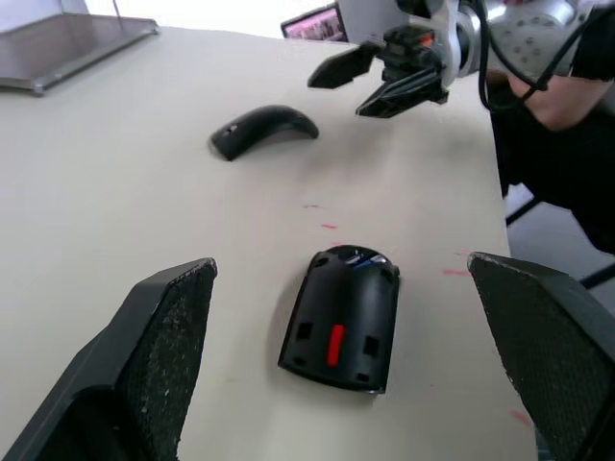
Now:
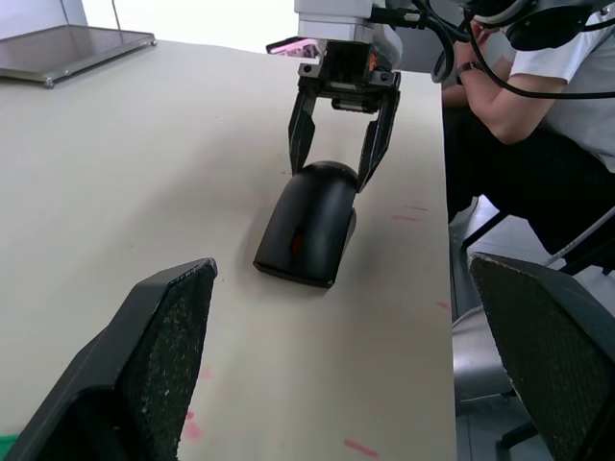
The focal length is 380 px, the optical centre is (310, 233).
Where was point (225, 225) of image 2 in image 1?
[242, 289]
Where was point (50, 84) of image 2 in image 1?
[40, 92]
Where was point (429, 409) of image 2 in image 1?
out of view
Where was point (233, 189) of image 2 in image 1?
[250, 234]
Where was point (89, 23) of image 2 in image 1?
[86, 10]
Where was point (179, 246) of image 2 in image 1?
hidden
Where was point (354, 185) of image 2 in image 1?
moved
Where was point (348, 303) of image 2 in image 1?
[401, 415]
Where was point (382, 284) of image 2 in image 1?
[442, 381]
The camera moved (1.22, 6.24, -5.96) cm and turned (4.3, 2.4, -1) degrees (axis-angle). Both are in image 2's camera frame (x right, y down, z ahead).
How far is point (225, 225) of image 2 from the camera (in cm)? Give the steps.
Same point in image 1: (242, 289)
Lens distortion: small
Corrected for the turn = (242, 289) rotated by (-4.3, -2.4, 1) degrees = (223, 318)
Parallax in y = 318 − 225 = 93 px
Pixels from centre = 318 − 233 = 85 px
Depth = (focal length × move down − pixels from centre × move ahead) / parallax = (380 × 6.24 − 85 × (-5.96)) / 93 = (2371.2 − (-506.6)) / 93 = 2877.8 / 93 = 30.9 cm
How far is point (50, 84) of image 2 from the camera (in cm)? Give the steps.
Same point in image 1: (40, 92)
Lens distortion: too large to triangulate
Depth by eye ≈ 53.8 cm
